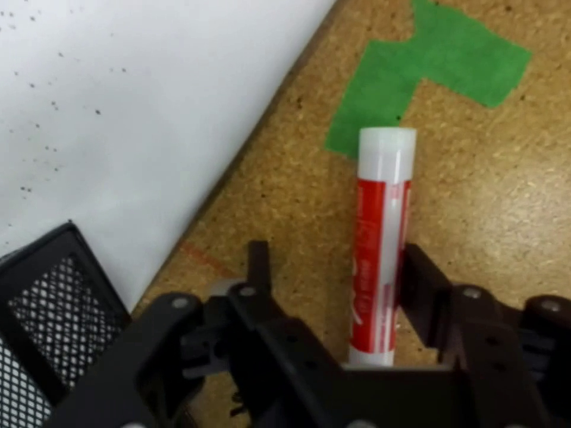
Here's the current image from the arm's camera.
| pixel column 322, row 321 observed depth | 6.8 inches |
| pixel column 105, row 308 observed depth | 6.0 inches |
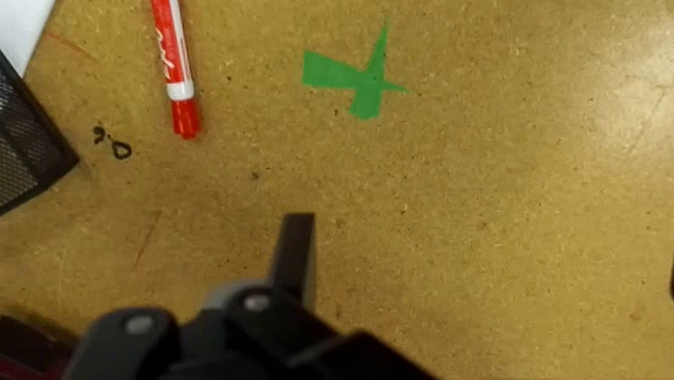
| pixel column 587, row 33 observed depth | 16.9 inches |
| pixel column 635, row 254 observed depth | 19.2 inches |
